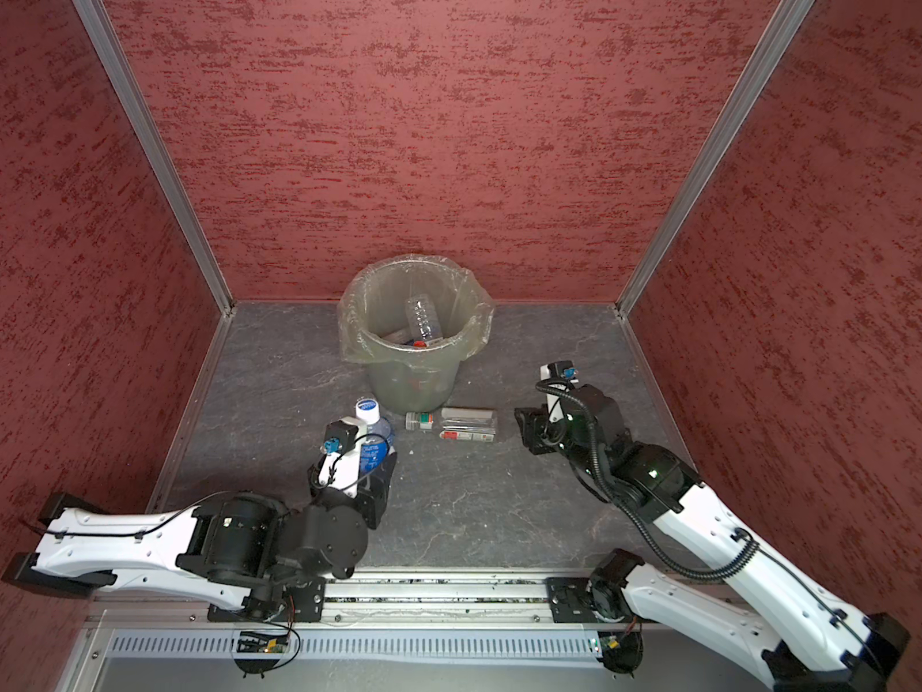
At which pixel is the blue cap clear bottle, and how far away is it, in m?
(422, 323), 0.950 m
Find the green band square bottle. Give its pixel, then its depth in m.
(456, 423), 0.990 m
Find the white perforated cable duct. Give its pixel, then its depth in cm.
(314, 650), 72.0 cm
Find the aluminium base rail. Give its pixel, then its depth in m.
(397, 604), 0.769 m
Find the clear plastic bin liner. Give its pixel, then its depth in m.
(438, 316), 0.982 m
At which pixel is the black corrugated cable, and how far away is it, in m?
(751, 544), 0.417 m
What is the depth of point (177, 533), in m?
0.434
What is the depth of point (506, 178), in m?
0.956
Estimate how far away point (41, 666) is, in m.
0.655
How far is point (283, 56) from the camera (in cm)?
77.2
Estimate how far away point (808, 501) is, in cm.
70.0
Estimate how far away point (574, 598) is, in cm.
75.4
